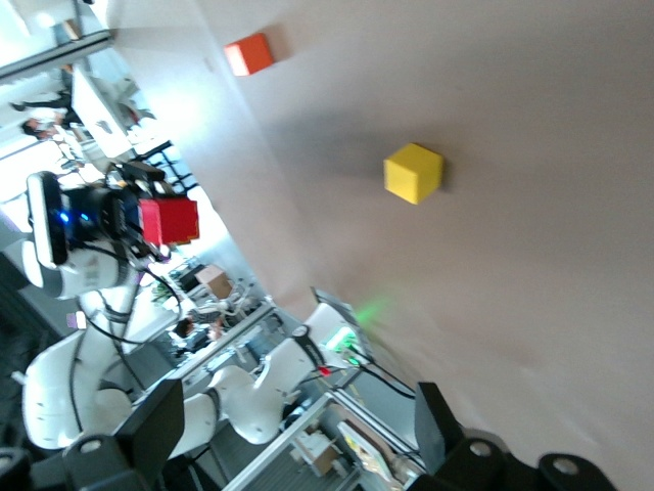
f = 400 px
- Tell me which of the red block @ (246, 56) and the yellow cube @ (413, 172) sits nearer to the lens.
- The closer one is the yellow cube.
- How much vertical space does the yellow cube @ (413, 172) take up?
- I'd say 2.1 in.
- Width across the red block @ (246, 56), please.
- I'd say 2.7 in.
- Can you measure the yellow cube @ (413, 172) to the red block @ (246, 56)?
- ~14.3 in
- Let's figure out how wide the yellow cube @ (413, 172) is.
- 3.0 in
